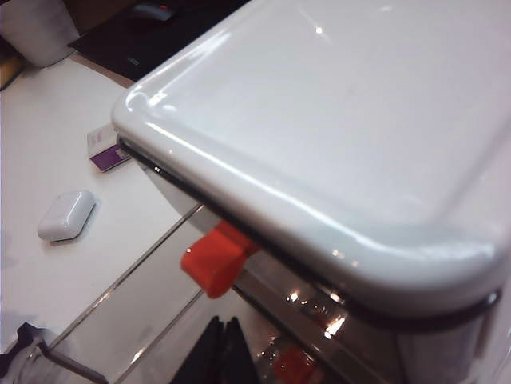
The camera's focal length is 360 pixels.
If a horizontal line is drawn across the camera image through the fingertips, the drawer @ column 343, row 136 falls above it.
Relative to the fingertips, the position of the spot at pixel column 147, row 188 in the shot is higher.
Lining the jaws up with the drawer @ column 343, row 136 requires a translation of 1.1 inches to the right and 1.9 inches up.
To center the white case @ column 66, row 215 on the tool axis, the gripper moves 7.0 inches to the left and 4.6 inches down.
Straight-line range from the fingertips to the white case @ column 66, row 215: 11.9 inches.
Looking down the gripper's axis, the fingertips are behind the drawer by 0.6 inches.
